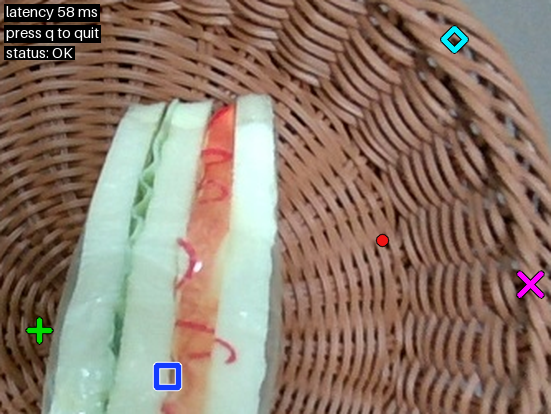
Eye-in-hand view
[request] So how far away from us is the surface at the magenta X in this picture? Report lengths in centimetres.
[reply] 19.9
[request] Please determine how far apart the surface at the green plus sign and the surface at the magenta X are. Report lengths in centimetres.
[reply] 16.7
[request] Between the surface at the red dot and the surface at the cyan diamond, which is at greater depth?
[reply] surface at the red dot
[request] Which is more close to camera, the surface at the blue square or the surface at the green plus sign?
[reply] surface at the blue square
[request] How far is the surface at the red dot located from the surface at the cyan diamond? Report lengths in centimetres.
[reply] 7.5
